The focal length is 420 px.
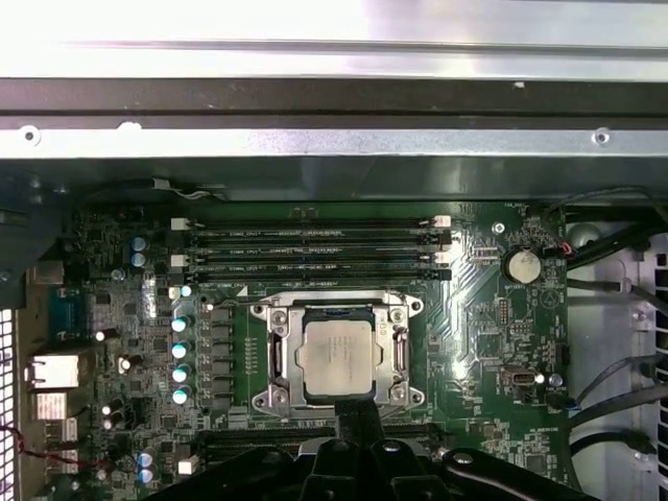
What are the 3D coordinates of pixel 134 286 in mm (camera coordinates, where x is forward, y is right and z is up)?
(242, -116, -19)

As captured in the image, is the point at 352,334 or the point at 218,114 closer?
the point at 218,114

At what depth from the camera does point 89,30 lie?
0.860 ft

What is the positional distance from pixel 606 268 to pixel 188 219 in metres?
0.27

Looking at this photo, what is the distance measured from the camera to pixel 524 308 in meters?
0.25

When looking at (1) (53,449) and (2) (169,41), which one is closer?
(1) (53,449)

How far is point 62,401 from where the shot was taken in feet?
0.70

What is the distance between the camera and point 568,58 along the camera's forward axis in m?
0.28

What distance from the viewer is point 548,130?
101mm

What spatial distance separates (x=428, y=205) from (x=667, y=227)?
151 mm

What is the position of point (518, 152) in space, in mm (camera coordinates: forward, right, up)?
(102, 46, 25)

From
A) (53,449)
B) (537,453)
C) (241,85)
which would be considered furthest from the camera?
(537,453)

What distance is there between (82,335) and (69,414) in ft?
0.14

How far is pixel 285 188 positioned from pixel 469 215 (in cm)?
11.6

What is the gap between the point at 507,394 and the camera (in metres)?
0.25

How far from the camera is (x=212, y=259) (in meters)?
0.24

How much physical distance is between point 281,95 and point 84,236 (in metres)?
0.20

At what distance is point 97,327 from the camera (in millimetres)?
241

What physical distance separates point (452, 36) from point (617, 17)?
11.5 centimetres

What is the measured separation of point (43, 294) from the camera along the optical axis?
22.2 centimetres

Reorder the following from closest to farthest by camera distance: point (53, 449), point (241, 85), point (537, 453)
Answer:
point (241, 85)
point (53, 449)
point (537, 453)

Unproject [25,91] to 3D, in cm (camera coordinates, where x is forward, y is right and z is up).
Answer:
(9.4, -7.1, 3.8)

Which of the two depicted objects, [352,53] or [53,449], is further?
[352,53]
